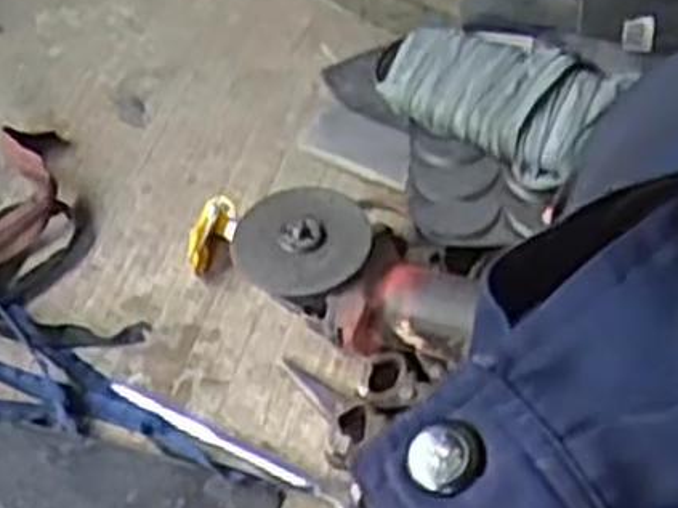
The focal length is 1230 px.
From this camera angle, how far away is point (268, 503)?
2.562 ft

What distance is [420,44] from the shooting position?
856 millimetres

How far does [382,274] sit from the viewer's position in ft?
2.581

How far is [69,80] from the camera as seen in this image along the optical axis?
920 mm

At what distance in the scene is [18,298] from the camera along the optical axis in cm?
84.9

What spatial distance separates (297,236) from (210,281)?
9.5cm

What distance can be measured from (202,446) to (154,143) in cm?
23.6

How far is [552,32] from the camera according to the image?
0.812 meters

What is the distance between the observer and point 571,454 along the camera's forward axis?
0.318 meters

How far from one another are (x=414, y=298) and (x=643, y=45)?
21.4cm

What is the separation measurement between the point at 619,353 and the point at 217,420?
0.530 m

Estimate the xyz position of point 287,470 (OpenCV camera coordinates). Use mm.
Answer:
(-34, 137, 791)

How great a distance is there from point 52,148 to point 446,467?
628 millimetres

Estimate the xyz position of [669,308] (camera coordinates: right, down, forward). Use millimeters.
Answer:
(78, 13, 307)

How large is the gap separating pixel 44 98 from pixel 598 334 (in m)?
0.680

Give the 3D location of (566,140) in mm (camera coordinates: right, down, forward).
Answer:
(143, -73, 802)

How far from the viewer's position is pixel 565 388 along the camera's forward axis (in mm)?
319

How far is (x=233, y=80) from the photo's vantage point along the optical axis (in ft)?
3.083
